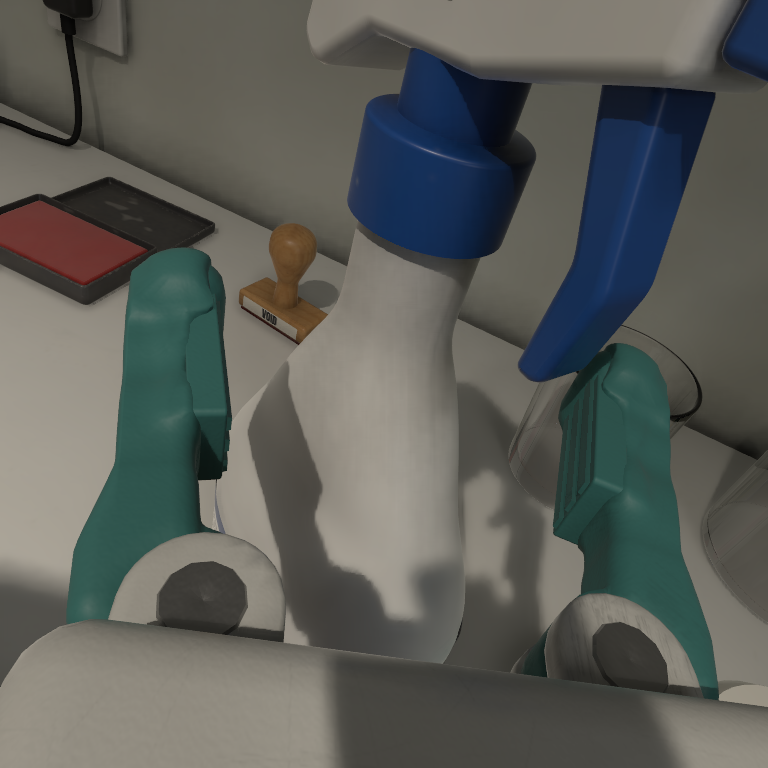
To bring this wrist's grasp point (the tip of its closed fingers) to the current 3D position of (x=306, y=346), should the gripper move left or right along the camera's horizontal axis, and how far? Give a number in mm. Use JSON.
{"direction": "left", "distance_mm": 23}

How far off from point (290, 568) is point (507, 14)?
134 mm

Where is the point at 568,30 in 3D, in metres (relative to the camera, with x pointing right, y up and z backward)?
(0.023, 0.044, -0.073)

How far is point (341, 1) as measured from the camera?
108 mm

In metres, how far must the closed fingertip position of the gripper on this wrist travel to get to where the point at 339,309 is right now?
0.019

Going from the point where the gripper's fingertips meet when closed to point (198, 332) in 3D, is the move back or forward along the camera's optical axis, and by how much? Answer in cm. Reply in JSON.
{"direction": "back", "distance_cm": 2.6}

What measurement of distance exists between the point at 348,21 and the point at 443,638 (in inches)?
5.79

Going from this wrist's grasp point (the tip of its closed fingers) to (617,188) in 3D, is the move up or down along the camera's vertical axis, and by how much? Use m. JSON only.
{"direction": "up", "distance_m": 0.017}

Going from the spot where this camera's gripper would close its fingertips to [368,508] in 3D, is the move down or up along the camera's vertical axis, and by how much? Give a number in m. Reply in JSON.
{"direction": "down", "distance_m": 0.039}

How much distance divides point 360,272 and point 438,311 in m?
0.018

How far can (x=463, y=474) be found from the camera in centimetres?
35.7

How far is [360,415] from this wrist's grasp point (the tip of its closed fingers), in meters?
0.021

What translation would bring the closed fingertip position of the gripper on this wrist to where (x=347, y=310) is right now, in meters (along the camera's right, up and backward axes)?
(-0.012, 0.007, -0.006)

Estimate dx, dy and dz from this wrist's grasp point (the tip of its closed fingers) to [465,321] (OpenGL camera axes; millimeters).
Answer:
(65, 44, -378)

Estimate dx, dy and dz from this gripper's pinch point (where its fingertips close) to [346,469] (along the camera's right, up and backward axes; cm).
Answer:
(-1.3, -2.9, -1.5)

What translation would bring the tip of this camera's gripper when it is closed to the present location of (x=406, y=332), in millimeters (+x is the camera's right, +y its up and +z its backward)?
(0, 2, -1)

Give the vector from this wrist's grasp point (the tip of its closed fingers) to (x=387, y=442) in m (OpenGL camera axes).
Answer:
(-0.004, -0.023, -0.011)

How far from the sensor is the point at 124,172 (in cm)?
53.7

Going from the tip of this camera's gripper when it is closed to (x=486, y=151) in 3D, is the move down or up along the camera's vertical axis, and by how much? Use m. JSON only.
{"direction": "up", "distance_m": 0.031}

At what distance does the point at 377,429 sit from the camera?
0.434 feet
